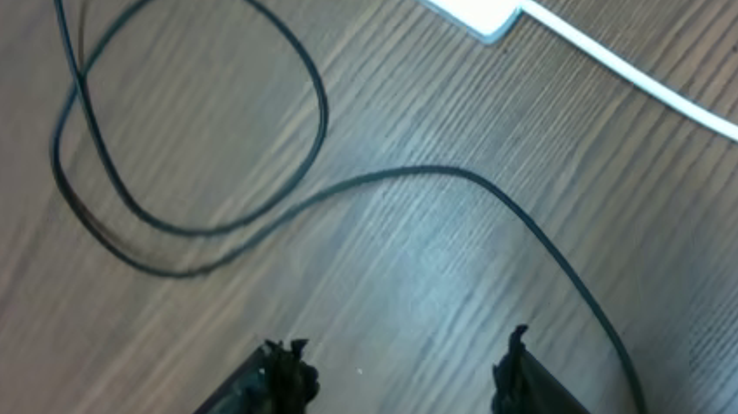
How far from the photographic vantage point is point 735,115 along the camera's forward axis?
0.314m

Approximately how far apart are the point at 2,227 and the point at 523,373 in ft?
1.485

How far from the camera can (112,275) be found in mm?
408

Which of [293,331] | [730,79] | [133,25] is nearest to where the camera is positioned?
[730,79]

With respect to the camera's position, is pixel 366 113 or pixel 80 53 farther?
pixel 80 53

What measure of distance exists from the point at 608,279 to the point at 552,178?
0.068 meters

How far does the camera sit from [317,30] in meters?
0.374

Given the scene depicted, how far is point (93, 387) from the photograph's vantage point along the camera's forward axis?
1.346ft

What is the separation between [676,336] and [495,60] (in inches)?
7.77

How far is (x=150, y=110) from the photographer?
402 millimetres

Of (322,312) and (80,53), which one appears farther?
(80,53)

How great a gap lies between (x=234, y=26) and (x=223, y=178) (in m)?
0.104

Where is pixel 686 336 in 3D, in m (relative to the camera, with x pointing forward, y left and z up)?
(0.321, -0.185, -0.076)

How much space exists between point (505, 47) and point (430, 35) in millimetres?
49

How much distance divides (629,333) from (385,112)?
0.200 meters

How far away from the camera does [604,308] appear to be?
0.332m

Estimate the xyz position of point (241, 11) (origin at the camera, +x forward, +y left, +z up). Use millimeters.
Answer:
(387, 87, 135)

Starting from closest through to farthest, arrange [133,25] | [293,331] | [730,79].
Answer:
[730,79] < [293,331] < [133,25]

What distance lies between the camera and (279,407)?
0.080 meters

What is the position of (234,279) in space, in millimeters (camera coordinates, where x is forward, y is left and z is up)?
(386, 89, -47)

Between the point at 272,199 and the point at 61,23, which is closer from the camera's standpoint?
the point at 272,199

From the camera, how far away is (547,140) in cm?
33.9

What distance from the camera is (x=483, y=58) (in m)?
0.349
